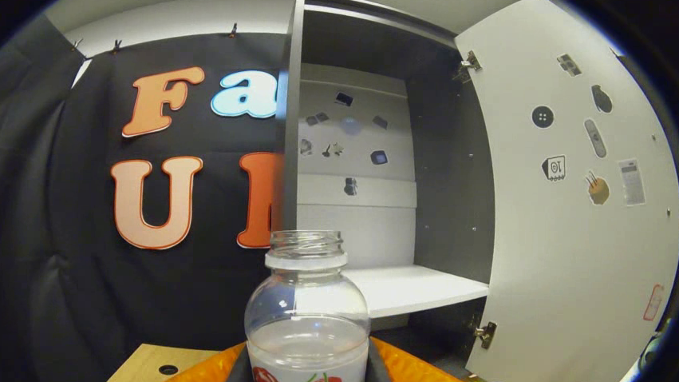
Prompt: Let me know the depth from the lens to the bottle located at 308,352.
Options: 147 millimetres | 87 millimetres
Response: 87 millimetres

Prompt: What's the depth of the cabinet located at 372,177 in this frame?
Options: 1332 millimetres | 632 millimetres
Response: 632 millimetres

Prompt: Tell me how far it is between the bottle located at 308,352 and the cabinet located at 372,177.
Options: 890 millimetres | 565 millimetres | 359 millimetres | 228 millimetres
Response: 565 millimetres

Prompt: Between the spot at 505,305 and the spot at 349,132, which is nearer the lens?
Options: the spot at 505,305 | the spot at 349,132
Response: the spot at 505,305

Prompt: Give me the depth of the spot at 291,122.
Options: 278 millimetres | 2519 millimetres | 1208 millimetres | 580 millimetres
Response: 278 millimetres

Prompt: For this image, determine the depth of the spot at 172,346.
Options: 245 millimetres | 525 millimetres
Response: 525 millimetres

